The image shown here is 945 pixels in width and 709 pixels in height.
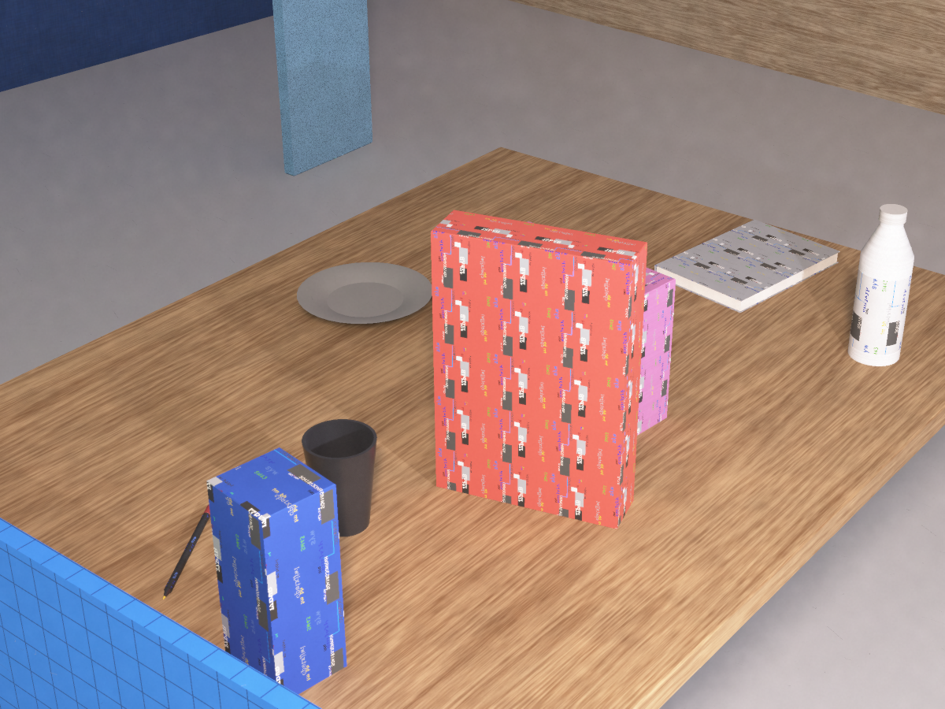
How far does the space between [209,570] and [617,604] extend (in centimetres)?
38.4

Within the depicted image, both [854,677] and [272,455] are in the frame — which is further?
[854,677]

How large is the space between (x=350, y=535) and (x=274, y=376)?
13.04 inches

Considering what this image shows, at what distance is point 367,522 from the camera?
58.84 inches

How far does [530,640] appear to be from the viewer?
4.425ft

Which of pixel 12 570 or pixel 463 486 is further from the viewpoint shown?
pixel 463 486

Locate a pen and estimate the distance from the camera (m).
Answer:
[187,552], 1.452 m

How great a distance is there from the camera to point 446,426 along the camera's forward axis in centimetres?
151.7

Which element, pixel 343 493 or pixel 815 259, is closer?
pixel 343 493

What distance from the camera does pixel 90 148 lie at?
13.889 feet

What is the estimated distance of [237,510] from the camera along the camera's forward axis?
1.209 m

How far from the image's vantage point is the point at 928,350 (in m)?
1.802

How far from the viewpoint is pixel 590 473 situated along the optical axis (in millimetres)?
1474

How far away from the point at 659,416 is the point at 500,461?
0.234 m

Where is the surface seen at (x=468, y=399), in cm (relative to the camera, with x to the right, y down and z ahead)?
(-0.3, 4.4, 149.1)

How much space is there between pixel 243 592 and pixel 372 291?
0.742 meters

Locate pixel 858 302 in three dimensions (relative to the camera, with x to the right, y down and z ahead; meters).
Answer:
(0.444, -0.060, 1.751)

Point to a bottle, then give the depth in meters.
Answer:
[882, 291], 1.723 meters

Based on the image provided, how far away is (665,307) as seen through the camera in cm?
159.3
